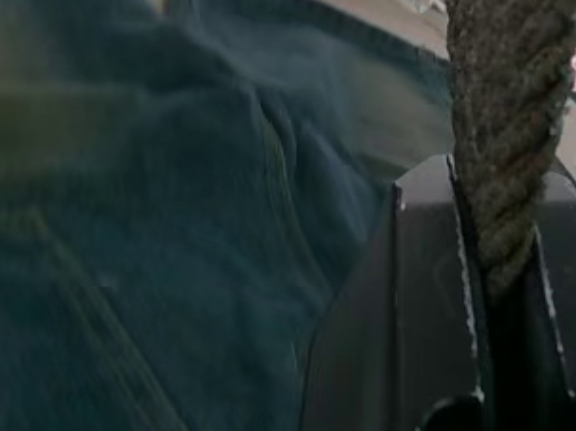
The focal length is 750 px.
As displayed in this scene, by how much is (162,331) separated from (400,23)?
0.438 metres

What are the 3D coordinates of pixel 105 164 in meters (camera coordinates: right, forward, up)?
(-0.067, 0.294, 0.020)

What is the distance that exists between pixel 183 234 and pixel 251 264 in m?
0.027

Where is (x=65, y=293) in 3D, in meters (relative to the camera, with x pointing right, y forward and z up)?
(-0.066, 0.245, -0.023)

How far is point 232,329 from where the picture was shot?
257mm

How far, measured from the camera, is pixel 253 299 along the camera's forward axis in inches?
10.61

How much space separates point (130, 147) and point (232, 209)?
47 millimetres

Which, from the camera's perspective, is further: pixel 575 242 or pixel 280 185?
pixel 280 185

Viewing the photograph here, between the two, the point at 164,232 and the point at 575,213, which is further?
the point at 164,232

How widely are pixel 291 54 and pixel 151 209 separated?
0.628 ft

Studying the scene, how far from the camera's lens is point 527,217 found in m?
0.066

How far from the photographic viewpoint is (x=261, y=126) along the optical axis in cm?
34.0

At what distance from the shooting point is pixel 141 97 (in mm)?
326

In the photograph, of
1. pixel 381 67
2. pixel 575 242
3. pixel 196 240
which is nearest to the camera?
pixel 575 242

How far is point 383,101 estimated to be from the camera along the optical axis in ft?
1.517

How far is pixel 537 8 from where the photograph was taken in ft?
0.198

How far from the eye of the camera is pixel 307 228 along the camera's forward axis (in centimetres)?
31.0

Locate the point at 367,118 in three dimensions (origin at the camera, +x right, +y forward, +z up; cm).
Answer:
(4.6, 43.4, 5.6)

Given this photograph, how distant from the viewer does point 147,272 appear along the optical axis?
0.263 meters

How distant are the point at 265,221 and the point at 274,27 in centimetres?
20.5

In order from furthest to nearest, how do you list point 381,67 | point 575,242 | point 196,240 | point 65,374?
point 381,67 → point 196,240 → point 65,374 → point 575,242

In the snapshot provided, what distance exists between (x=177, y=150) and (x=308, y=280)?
7.5 centimetres

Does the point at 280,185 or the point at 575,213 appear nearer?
the point at 575,213
